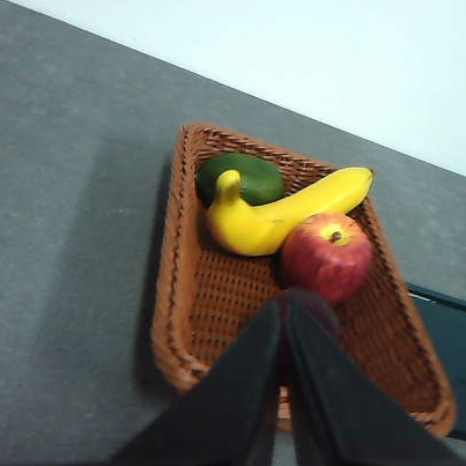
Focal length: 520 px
Along where the gripper points, the separation between its tips and the yellow banana is 30cm.
The forward distance from the fingertips along the gripper's pointing direction to the dark green rounded fruit is 33cm.
Relative to the jaws, the side-to-side position of the dark green rounded fruit is 3cm left.
Taken left-right from the claw, the red apple is located 3cm right.
Depth-wise, along the approach, the red apple lies in front of the fingers by 24cm.
